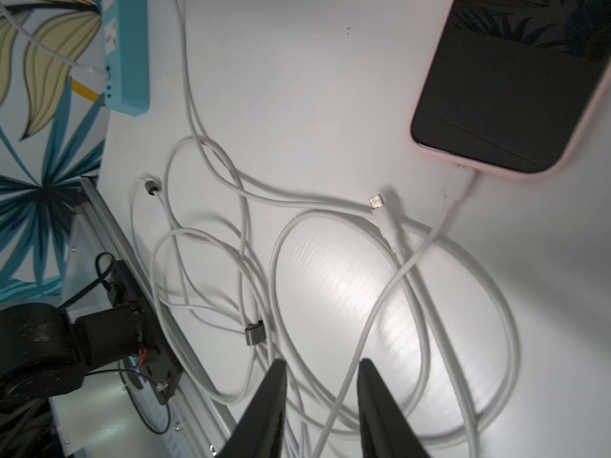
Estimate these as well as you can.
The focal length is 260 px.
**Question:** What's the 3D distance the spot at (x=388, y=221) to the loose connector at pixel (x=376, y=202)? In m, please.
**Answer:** 0.014 meters

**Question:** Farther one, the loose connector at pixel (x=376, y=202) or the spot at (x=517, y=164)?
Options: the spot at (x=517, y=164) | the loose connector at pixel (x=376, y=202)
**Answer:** the loose connector at pixel (x=376, y=202)

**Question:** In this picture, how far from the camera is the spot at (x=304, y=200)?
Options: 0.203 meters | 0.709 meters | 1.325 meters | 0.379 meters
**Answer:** 0.203 meters

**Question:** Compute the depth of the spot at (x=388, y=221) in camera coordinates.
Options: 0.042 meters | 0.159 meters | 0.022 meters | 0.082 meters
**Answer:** 0.159 meters

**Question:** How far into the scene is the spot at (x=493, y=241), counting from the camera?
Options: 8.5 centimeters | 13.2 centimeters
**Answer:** 13.2 centimeters

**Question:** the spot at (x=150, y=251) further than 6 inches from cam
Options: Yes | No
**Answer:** Yes

